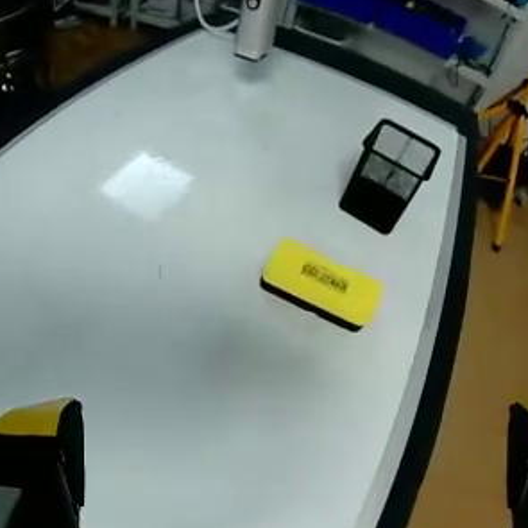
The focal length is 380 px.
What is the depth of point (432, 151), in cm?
40.4
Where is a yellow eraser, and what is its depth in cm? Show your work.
Pixel: (299, 276)
Endpoints: (269, 260), (375, 311)
Size in the image = √((375 - 269)² + (311 - 260)²) = 118 px
Physical size ≈ 10.9 cm
Depth = focal length · physical size / size in the image = 380 · 10.9 / 118 = 35.1 cm
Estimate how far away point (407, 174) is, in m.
0.368
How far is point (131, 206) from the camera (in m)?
0.383
